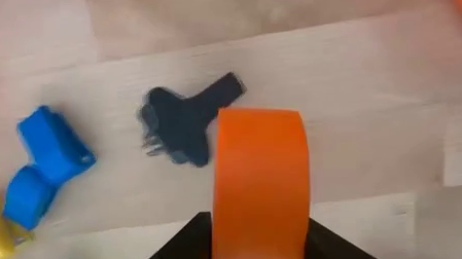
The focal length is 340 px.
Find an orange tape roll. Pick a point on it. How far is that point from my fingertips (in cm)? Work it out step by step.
Where the fingertips would meet: pixel (255, 229), depth ≈ 10.9 cm
Orange tape roll: pixel (257, 197), depth ≈ 8.1 cm
Forward = object depth - fingertip depth = 8.1 - 10.9 = -2.8 cm
Right of the fingertips ≈ -0.2 cm
Down from the fingertips ≈ -1.2 cm
Distance = √(forward² + right² + down²) = √((-2.8)² + (-0.2)² + (-1.2)²) = 3.1 cm
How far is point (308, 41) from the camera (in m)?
0.163
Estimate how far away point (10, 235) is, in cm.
18.6
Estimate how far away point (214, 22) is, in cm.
16.2
